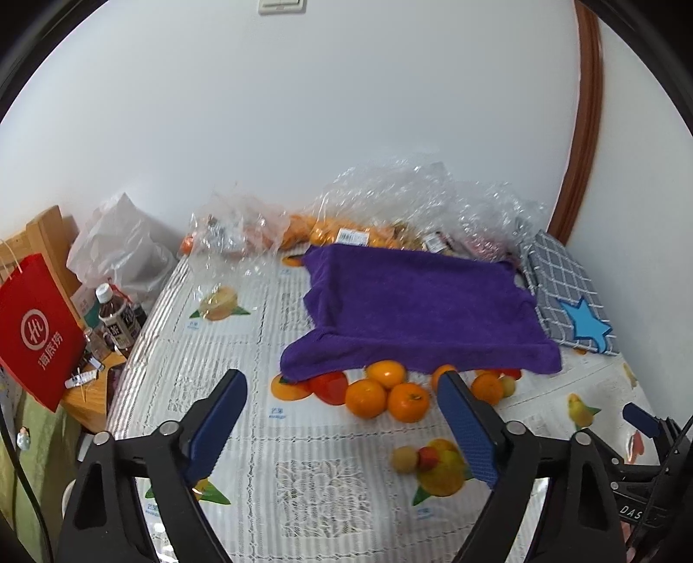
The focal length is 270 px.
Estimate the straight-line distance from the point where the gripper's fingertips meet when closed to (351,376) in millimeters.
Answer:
167

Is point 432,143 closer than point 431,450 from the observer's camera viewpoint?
No

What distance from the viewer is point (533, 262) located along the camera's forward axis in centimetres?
43.4

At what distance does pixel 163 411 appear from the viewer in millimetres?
221

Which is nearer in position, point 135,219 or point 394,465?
point 394,465

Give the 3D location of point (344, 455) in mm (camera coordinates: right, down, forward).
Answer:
(2, 144, 218)

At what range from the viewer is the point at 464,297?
0.409m

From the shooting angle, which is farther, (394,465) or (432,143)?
(432,143)

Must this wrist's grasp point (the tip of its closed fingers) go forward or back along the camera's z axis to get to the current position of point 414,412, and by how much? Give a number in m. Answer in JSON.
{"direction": "forward", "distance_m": 0.100}

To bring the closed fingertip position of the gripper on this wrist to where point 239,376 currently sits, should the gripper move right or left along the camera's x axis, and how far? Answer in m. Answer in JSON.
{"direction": "left", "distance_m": 0.041}

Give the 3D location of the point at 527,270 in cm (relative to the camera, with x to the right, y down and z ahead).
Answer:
(37.9, -6.0, 44.6)

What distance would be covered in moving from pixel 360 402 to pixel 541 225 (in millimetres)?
774

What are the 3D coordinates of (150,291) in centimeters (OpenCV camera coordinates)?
(-39.9, -1.8, 45.0)

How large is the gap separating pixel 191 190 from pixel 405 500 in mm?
648

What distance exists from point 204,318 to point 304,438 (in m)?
0.211

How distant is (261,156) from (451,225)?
407mm

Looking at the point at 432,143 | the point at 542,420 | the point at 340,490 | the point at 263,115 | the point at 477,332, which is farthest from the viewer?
the point at 432,143

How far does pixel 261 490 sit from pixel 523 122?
2.725 ft

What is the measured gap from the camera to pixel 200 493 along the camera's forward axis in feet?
0.545

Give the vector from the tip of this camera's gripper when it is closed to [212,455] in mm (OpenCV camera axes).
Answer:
(-42, 16, -62)

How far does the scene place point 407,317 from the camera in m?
0.362

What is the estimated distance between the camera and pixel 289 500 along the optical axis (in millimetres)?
178

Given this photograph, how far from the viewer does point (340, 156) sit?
48.5 cm

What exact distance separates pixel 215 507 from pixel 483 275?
0.519 m

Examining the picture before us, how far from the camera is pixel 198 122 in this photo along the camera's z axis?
0.395 meters

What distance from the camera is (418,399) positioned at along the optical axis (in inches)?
9.21

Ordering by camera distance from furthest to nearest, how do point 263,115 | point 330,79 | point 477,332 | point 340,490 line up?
point 263,115
point 330,79
point 477,332
point 340,490
